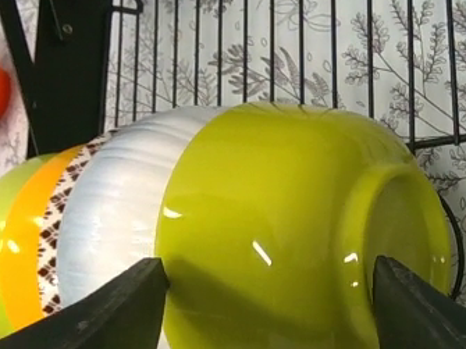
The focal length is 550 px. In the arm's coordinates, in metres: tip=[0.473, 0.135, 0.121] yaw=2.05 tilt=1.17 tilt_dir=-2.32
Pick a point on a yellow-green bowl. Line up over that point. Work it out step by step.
Yellow-green bowl: pixel (287, 196)
Going straight down, the gripper lands at: (268, 269)
Error right in the image ≈ 0.015 m
Error up in the image ≈ 0.017 m
Image right, in the arm's axes = (cos(yaw), sin(yaw)) = (cos(2.05), sin(2.05)) = (-0.461, 0.887)
Image up, in the arm's axes = (-sin(yaw), cos(yaw)) = (-0.887, -0.461)
Move = error right × image right + error up × image up = 0.015 × (-0.461, 0.887) + 0.017 × (-0.887, -0.461) = (-0.022, 0.005) m
Target = tip + move = (0.473, 0.135) + (-0.022, 0.005) = (0.451, 0.140) m
Length of the move = √((-0.022)² + 0.005²) = 0.023 m
Lined up already (within 0.02 m)? 0.023 ≥ 0.02, so no
